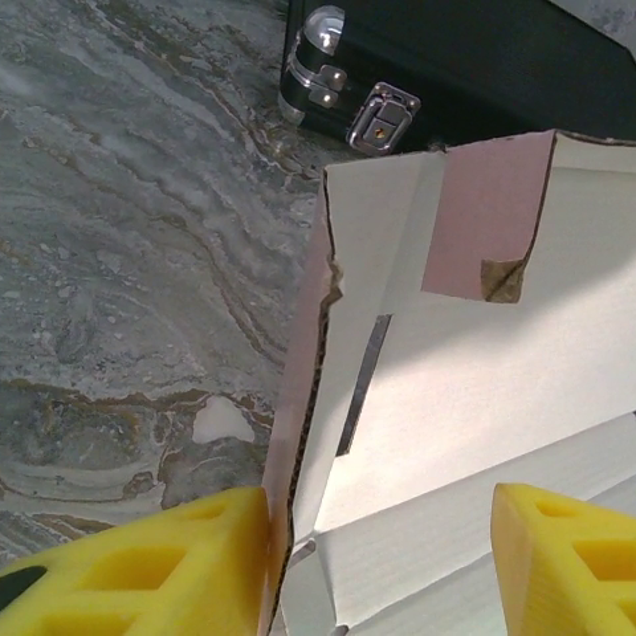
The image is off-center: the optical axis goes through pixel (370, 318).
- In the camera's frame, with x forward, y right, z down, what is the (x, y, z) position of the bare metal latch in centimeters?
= [26.5, 0.9, -10.7]
